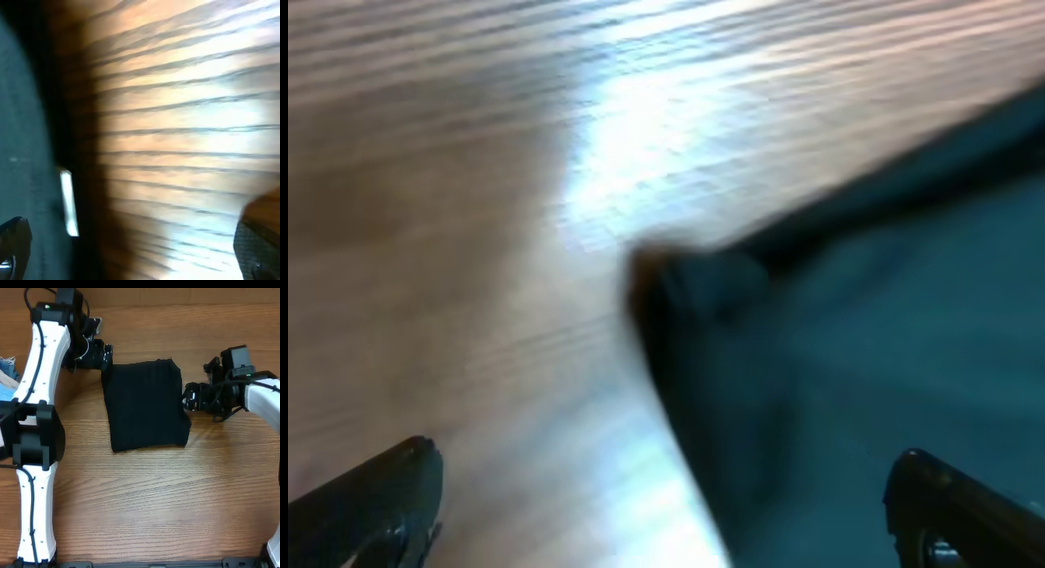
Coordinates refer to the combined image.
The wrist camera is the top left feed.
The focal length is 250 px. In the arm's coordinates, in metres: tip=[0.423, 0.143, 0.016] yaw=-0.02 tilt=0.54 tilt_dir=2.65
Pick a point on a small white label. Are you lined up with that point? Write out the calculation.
Small white label: pixel (68, 203)
Where the gripper would land: (157, 205)
Gap right in the picture ≈ -0.049 m
Gap up in the picture ≈ -0.008 m
Picture right, in the arm's axes = (cos(yaw), sin(yaw)) = (cos(-0.02), sin(-0.02)) = (1.000, -0.020)
Picture up, in the arm's axes = (-sin(yaw), cos(yaw)) = (0.020, 1.000)
Move = gap right × picture right + gap up × picture up = -0.049 × (1.000, -0.020) + (-0.008) × (0.020, 1.000) = (-0.049, -0.007) m
New position = tip + move = (0.423, 0.143) + (-0.049, -0.007) = (0.374, 0.136) m
Length of the move = √((-0.049)² + (-0.007)²) = 0.049 m
Lined up (within 0.02 m)? 0.049 ≥ 0.02, so no
